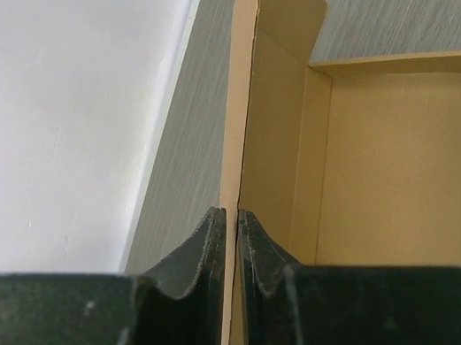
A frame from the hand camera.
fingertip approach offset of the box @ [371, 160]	0.165 meters
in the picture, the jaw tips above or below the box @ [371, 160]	Below
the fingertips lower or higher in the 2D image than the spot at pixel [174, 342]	Higher
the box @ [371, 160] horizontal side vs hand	Right
